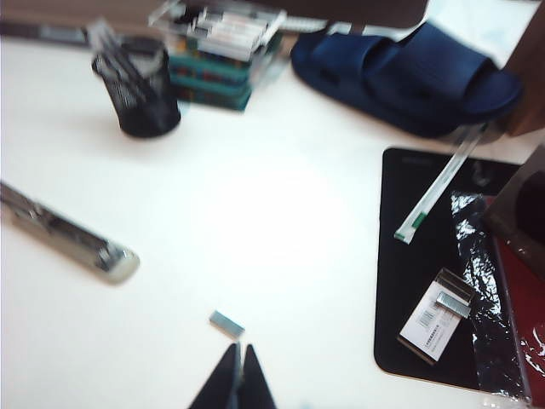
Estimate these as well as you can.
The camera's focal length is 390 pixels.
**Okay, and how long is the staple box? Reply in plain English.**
My estimate is 3.5 inches.

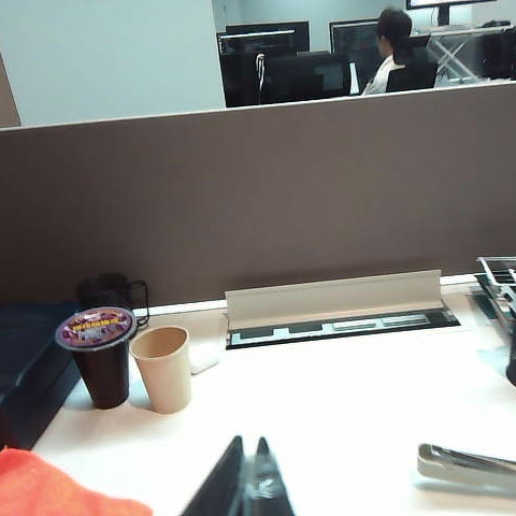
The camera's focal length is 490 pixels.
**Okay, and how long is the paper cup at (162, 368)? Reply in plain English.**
My estimate is 4.3 inches.

